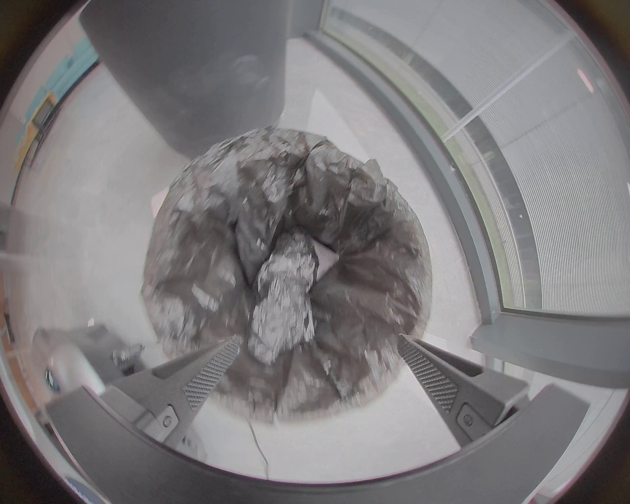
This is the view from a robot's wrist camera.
**Question:** depth of the spot at (415, 344)
Report lengths in millimeters. Answer in JSON.
**Answer:** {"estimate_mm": 75}

**Question:** Not the pixel distance, the real one: how far is the spot at (248, 206) from the spot at (374, 206)? Report lengths in millimeters. Answer in JSON.
**Answer:** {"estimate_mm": 109}

**Question:** How far is the spot at (364, 331) from where the picture was taken? Report lengths in millimeters. Answer in JSON.
**Answer:** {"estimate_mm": 154}

**Question:** Please tell me the depth of the spot at (374, 206) as seen from the camera. Report lengths in millimeters. Answer in JSON.
**Answer:** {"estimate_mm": 134}

